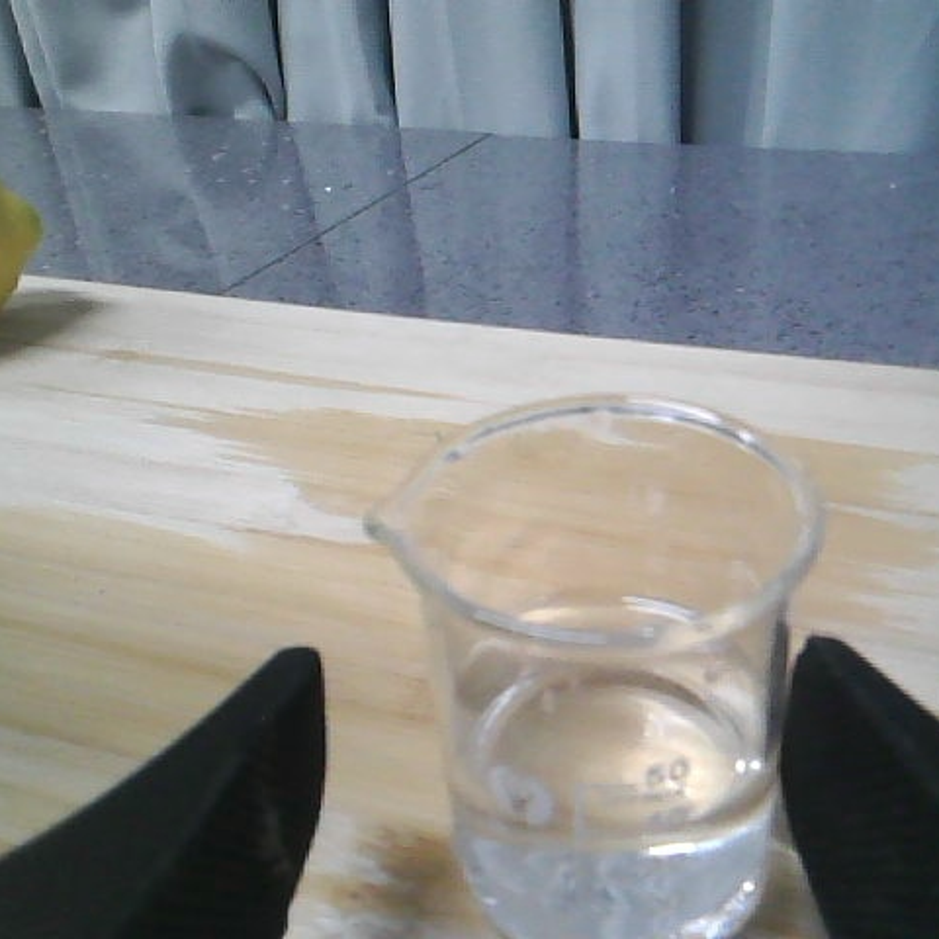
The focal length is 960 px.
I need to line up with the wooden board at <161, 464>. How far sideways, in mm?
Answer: 98 mm to the left
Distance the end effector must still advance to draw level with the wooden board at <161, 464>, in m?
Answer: Roughly 0.122 m
